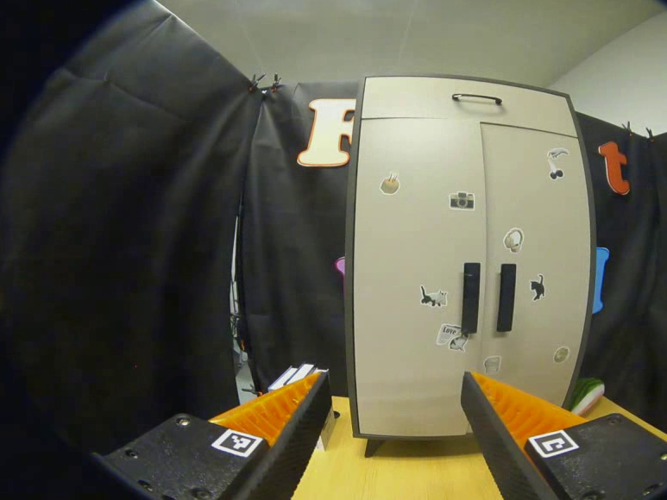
What is the distance between the camera and the point at (x=519, y=244)? Answer in m. Roughly is fine.
0.42 metres
Which object lies further away from the lens, the point at (x=179, y=345) or the point at (x=317, y=130)?
the point at (x=317, y=130)
I'd like the distance from the camera to the point at (x=374, y=200). Answer in m. Roughly is fine.
0.49 metres
how much farther is the point at (x=229, y=210) compared to the point at (x=399, y=190)
Answer in m. Roughly is fine.
0.38 metres
